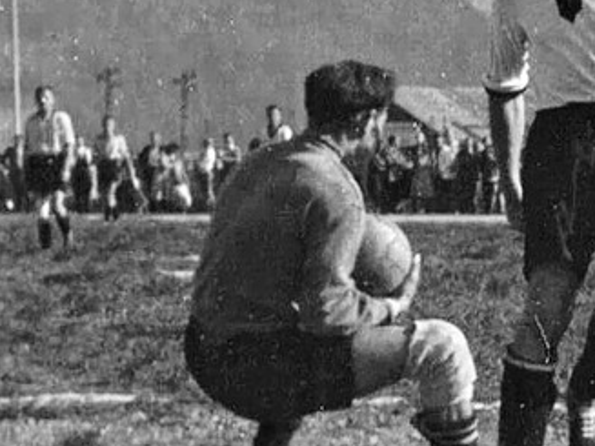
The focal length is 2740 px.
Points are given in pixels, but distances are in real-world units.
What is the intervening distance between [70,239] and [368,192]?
69.7ft

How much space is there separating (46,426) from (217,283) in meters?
2.73

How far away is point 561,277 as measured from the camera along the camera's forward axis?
27.0ft

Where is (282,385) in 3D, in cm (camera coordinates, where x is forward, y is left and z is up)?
(749, 4, -44)

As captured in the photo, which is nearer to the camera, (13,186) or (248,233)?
(248,233)

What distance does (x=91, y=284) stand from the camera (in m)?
21.2

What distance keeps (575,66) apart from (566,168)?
0.99 feet

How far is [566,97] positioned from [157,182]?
4278cm

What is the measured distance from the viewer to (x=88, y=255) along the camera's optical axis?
2717 cm

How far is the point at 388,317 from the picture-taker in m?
7.44

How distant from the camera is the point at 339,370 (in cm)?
741

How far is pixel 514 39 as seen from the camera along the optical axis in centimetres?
833

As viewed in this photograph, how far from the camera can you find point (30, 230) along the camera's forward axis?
36.5m

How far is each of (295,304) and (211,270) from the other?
30cm

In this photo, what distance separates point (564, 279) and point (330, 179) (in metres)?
1.24

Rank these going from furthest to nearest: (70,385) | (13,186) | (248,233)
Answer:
(13,186), (70,385), (248,233)

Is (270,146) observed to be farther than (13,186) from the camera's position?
No

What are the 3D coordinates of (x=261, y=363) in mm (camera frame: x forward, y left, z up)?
(7468, 99, -382)

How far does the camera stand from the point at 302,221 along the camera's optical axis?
7259mm

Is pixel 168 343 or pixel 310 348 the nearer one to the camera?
pixel 310 348

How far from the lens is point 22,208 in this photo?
188ft

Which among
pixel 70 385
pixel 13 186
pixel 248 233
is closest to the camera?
pixel 248 233

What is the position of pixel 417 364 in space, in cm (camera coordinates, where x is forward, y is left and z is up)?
(744, -32, -38)
